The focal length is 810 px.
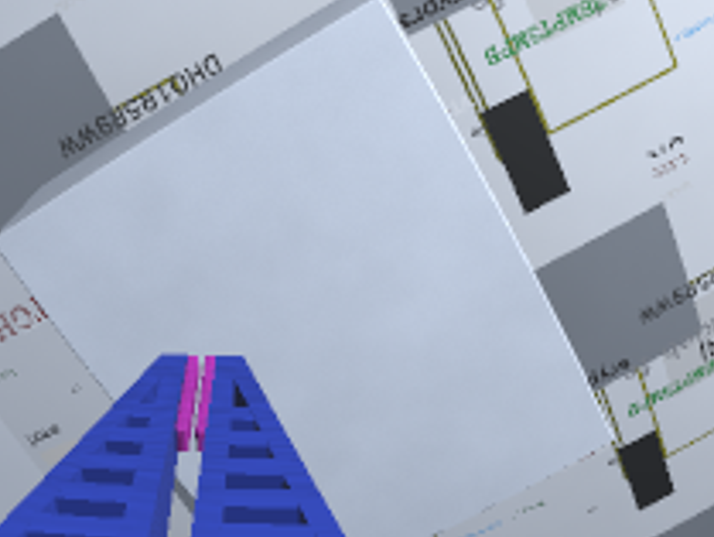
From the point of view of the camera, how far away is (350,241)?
23.3 cm

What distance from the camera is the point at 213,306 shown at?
23.7 centimetres

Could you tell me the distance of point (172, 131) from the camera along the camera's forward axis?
0.707 feet

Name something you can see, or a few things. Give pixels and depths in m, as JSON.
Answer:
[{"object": "box", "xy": [322, 278], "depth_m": 0.236}]

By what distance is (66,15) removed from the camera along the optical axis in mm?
254

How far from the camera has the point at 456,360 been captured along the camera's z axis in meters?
0.25

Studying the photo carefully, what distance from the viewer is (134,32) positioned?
0.26 metres

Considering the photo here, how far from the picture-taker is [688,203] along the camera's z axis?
303 millimetres

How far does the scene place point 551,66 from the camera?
27.8 centimetres
